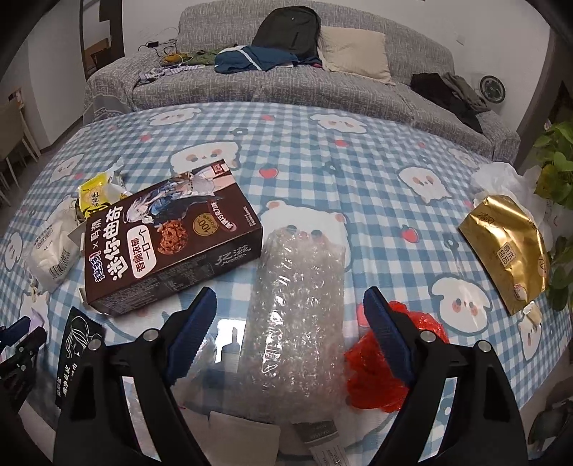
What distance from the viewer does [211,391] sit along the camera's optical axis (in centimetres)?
12.1

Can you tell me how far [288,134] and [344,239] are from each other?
0.668ft

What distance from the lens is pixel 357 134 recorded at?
13.96 inches

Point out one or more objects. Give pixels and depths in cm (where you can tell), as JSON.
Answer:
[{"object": "gold pouch", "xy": [504, 251]}, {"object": "blue-checked cloth", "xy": [375, 151], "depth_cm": 32.8}, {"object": "bubble-wrap bag", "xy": [297, 305], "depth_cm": 17.0}, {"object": "brown cookie box", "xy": [172, 233], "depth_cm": 14.2}]

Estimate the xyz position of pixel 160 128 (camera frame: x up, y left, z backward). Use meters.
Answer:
(0.193, 0.241, -0.318)

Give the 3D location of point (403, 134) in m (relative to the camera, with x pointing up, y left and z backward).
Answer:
(0.213, -0.239, -0.396)

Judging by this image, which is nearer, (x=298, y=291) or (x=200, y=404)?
(x=200, y=404)

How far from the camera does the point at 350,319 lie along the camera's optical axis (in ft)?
0.546

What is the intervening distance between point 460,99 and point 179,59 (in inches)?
66.08

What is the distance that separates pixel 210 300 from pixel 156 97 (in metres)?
0.978

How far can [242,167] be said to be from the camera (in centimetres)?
26.2

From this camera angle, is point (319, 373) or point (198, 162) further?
point (198, 162)

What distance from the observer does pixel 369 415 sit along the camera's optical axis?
0.118 meters

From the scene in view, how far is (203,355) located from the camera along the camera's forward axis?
0.448 ft

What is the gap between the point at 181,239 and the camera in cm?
14.1

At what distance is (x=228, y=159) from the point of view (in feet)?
0.887

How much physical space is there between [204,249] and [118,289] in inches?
2.78

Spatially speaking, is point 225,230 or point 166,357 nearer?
point 166,357
